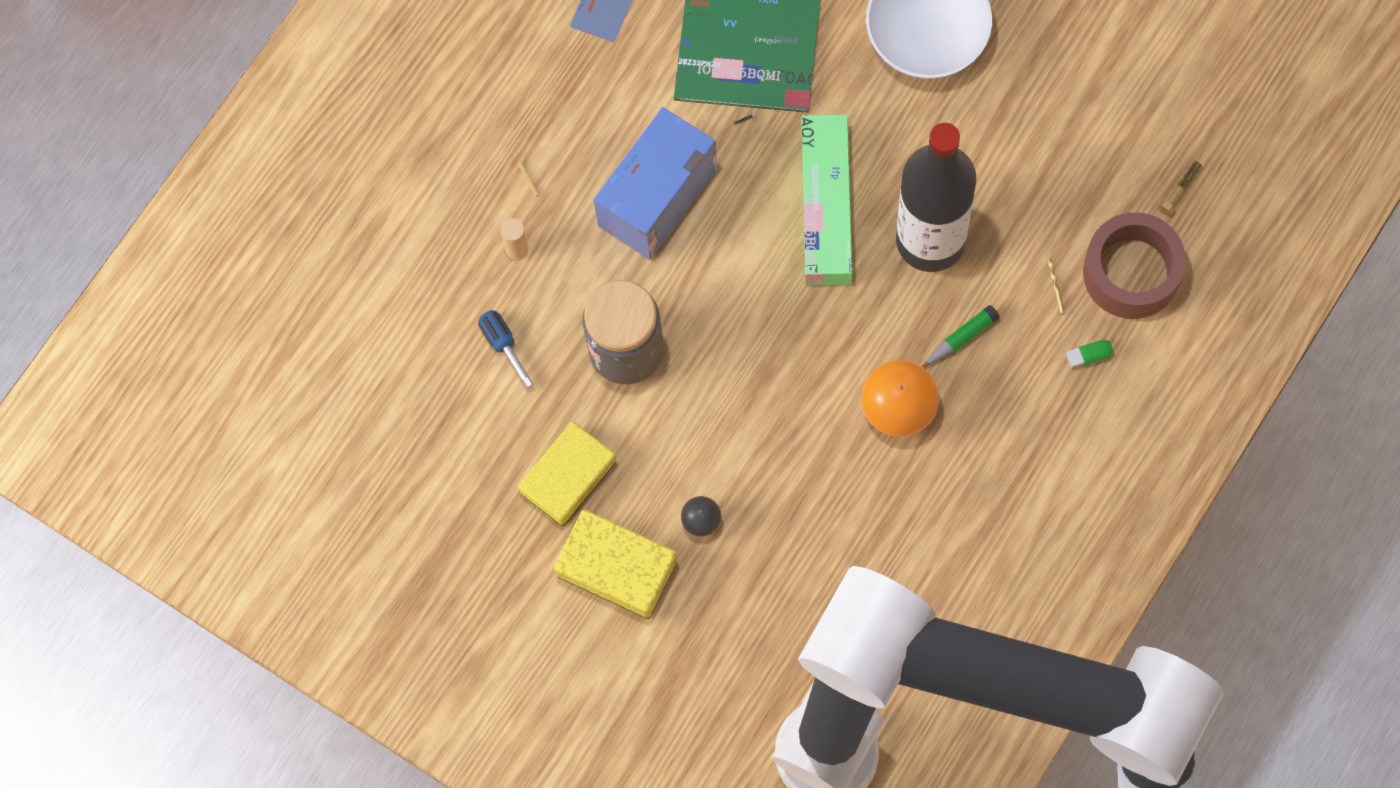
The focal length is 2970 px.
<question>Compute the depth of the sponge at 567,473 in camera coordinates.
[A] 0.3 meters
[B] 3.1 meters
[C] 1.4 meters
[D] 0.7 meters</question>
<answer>B</answer>
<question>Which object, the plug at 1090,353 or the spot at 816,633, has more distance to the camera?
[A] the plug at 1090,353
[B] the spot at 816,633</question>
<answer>A</answer>
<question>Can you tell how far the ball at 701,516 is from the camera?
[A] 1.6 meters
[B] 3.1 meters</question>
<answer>B</answer>
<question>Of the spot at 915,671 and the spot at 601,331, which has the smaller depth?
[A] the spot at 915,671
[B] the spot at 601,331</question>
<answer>A</answer>
